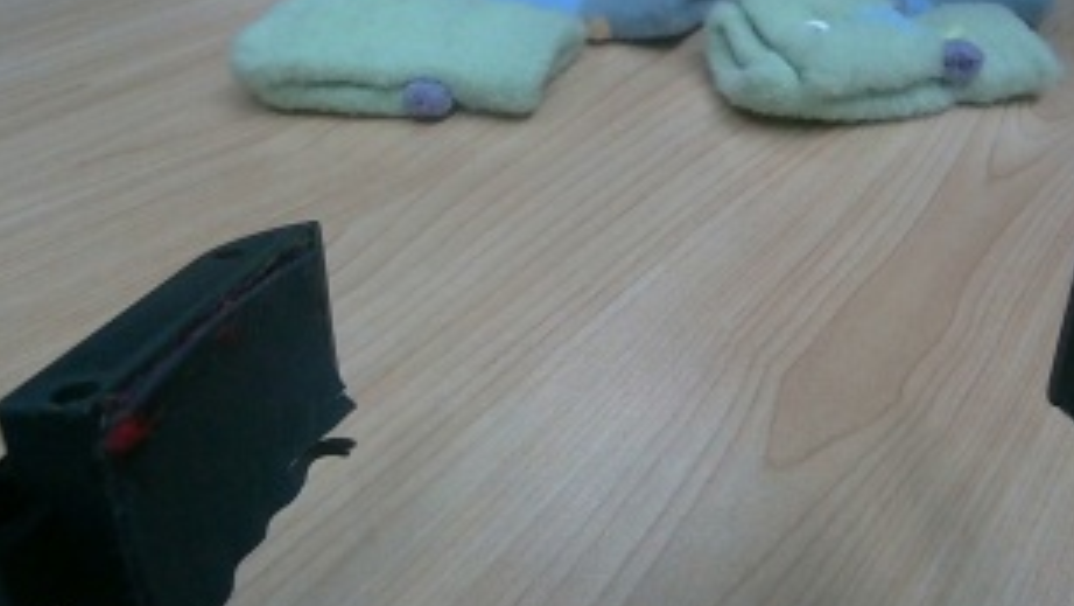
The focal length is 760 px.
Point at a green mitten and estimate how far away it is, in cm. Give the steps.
Location: (379, 47)
Edges: (232, 50), (578, 50)
Apparent span = 578 - 232 = 346 px
Actual span: about 11.9 cm
Depth = focal length * actual span / apparent span = 760 * 11.9 / 346 = 26.1 cm
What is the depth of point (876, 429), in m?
0.156
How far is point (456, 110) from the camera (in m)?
0.262
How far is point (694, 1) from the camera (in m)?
0.301
